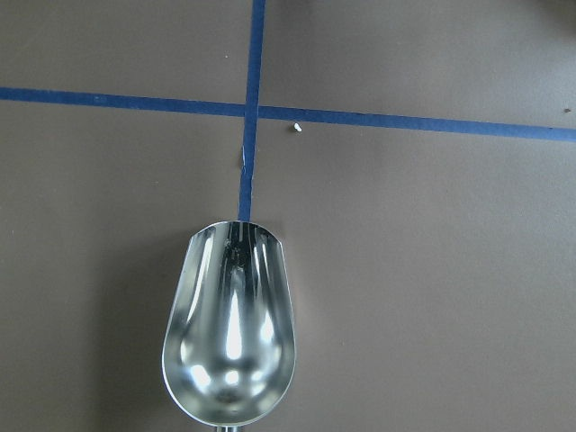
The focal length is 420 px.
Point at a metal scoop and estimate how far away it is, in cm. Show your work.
Location: (229, 355)
Edges: (167, 326), (292, 326)
Apparent size = 292 - 167 = 125 px
Real size ≈ 9.4 cm
Depth = focal length · real size / apparent size = 420 · 9.4 / 125 = 31.6 cm
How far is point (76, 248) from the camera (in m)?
0.34
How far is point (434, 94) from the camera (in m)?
0.34
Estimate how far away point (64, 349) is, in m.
0.34
